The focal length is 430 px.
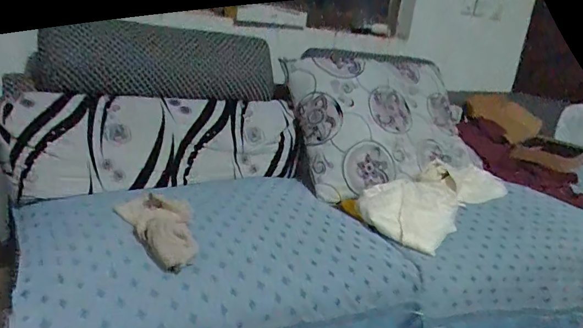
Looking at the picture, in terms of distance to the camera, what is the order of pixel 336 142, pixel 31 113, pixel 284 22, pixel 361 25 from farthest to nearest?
1. pixel 361 25
2. pixel 336 142
3. pixel 284 22
4. pixel 31 113

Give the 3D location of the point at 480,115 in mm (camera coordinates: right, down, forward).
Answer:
(927, -239, 2126)

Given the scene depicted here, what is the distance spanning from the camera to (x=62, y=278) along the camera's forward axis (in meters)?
0.81

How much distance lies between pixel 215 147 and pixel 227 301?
590mm

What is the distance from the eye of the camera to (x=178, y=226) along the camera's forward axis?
0.89 metres

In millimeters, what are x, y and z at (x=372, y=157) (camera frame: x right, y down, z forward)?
(270, -23, 1451)

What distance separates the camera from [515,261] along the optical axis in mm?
1263

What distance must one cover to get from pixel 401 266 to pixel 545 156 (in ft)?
3.63

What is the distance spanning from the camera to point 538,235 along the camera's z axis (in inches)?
53.76

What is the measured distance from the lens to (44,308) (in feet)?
2.59

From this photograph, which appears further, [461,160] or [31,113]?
[461,160]

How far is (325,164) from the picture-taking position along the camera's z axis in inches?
56.36

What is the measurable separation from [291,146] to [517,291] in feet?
2.79

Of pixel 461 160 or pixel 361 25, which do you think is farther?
pixel 361 25

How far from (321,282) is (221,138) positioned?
60.6 cm

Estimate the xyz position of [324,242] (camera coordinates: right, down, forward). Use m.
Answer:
(0.083, 0.195, 1.076)

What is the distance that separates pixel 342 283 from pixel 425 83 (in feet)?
3.31

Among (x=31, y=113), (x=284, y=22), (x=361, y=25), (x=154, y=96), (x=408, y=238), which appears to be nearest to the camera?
(x=31, y=113)

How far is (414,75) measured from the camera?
166.3cm

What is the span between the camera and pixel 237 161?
57.69 inches

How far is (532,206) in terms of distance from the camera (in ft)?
4.85

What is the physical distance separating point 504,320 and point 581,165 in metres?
1.02

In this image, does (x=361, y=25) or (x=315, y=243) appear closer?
(x=315, y=243)
